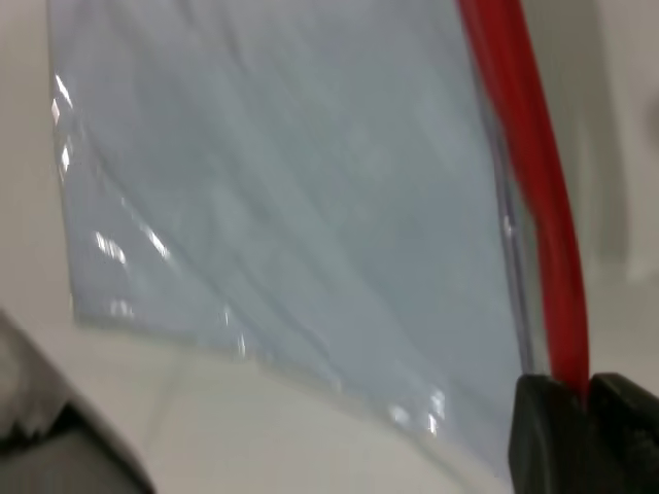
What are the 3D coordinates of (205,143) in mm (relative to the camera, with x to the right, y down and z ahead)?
(-45, -42, 241)

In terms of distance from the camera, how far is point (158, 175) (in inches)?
9.99

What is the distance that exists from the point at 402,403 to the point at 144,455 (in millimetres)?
132

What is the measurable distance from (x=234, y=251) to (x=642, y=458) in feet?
0.55

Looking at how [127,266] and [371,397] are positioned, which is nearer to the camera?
[371,397]

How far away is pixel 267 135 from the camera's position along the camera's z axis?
22.8 cm

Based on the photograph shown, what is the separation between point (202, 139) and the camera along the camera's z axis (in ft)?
0.79

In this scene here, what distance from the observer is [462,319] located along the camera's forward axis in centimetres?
20.9

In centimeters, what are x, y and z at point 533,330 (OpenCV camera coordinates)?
(6.6, 2.5, 19.8)

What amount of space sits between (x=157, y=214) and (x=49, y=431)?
0.387 feet

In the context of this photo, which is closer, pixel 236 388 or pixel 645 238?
pixel 645 238

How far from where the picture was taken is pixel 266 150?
23.0cm

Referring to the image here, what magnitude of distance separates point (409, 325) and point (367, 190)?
1.94 inches

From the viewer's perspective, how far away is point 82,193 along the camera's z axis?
27.4 cm

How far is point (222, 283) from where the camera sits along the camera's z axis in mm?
250

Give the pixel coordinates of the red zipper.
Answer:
[530,174]

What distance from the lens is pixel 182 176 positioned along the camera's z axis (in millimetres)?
249

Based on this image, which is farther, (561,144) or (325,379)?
(325,379)
